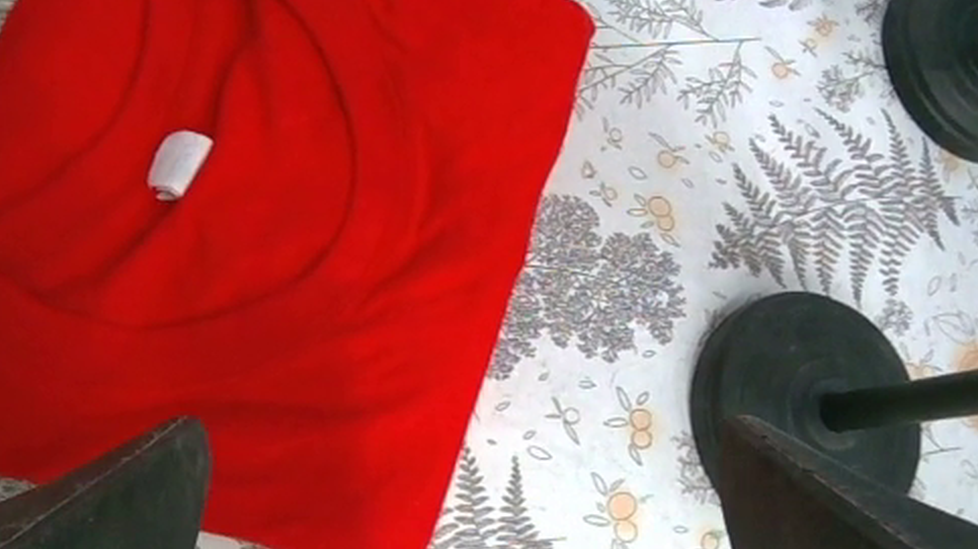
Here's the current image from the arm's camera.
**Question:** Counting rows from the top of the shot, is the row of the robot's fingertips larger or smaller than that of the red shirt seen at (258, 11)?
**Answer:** Larger

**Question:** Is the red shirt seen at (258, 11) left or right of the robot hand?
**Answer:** Left

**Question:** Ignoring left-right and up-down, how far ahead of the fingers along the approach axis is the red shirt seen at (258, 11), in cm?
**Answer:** Approximately 20.4 cm

